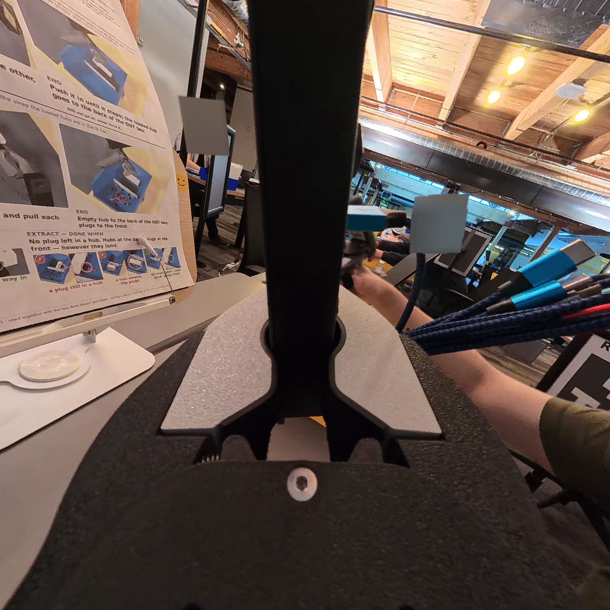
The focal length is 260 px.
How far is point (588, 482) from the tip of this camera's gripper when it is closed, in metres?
0.447

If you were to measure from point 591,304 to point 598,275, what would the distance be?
1.4cm

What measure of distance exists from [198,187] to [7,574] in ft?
8.950

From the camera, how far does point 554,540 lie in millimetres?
1267

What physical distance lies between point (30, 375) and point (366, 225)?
478 millimetres

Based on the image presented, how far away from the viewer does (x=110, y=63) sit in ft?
0.996

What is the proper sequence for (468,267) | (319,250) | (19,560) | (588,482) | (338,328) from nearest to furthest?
(319,250) → (338,328) → (19,560) → (588,482) → (468,267)

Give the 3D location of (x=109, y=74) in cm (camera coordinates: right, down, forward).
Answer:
(-22.9, -27.0, 30.0)

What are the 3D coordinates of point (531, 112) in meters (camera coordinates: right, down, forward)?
(3.289, -2.796, 3.713)

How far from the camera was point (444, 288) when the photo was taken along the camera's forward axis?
1989 mm

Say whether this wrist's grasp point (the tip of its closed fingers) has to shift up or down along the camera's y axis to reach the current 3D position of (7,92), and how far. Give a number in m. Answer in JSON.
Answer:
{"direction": "up", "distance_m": 0.174}

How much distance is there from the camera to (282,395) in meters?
0.097

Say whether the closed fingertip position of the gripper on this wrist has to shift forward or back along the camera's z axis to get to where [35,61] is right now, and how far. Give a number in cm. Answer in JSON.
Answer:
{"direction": "forward", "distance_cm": 9.2}

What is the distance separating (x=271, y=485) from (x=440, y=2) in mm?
4803

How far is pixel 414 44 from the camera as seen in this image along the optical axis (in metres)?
3.807

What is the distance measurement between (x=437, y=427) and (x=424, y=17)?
388.2cm

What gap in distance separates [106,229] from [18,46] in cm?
16.0

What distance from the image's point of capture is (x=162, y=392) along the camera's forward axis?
0.233 feet

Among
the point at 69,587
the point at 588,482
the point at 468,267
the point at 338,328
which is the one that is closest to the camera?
the point at 69,587

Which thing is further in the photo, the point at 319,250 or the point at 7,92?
the point at 7,92

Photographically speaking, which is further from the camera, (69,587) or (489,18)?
(489,18)

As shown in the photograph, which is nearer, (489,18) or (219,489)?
(219,489)

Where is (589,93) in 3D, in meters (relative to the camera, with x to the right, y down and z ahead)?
(3.791, -2.824, 3.414)

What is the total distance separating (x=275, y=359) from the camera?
0.288 ft

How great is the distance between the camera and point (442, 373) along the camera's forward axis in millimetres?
79

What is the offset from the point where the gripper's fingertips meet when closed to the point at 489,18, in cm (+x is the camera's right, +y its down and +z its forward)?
(132.8, -205.3, 169.8)

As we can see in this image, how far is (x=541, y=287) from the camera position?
0.106 meters
